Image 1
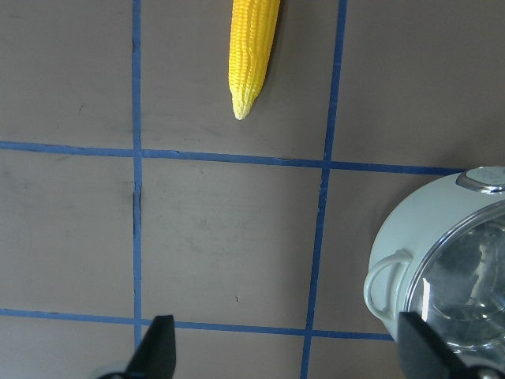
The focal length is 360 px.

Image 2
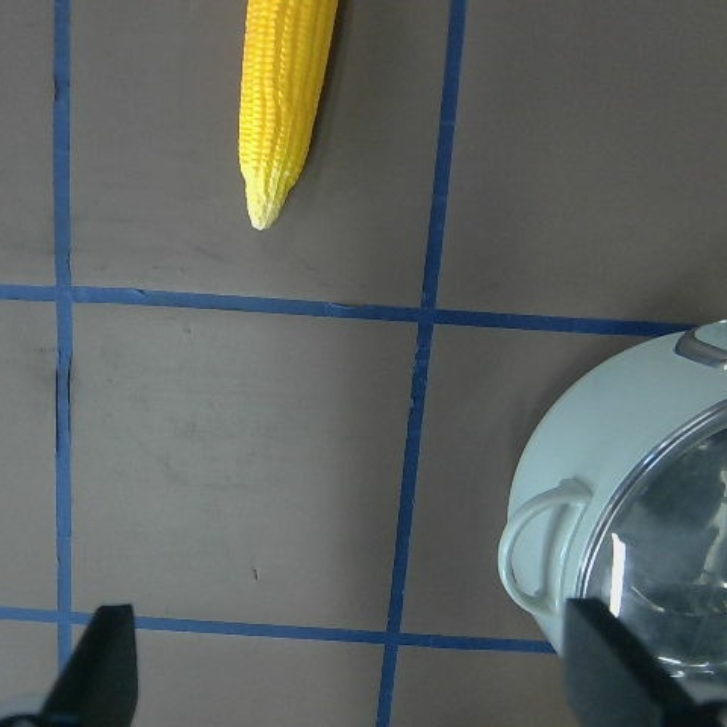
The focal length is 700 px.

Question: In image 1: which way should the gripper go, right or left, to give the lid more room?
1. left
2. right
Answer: 1

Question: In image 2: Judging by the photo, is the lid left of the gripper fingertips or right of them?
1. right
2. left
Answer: 1

